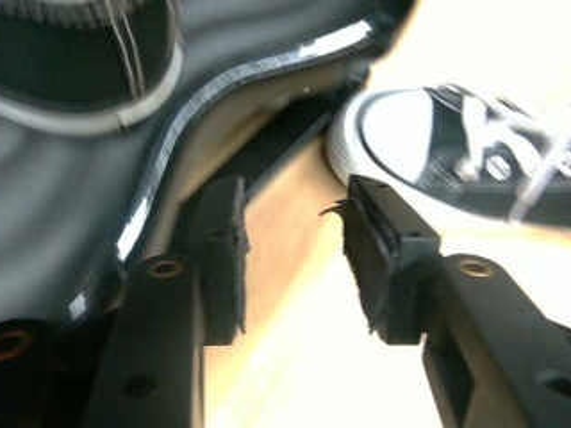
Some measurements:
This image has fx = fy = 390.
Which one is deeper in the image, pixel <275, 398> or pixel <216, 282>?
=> pixel <275, 398>
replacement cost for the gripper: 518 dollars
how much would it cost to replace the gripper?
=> 518 dollars
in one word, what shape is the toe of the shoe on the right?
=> rounded
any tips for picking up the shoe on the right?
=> grip it gently by the side and keep the loose laces from catching in the jaws.
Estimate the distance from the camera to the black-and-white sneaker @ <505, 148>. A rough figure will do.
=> 22 cm
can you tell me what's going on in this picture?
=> an open two-jawed gripper is over a light wooden surface, with a black and white sneaker on the right and a shiny black container with what looks like another shoe in it on the left.
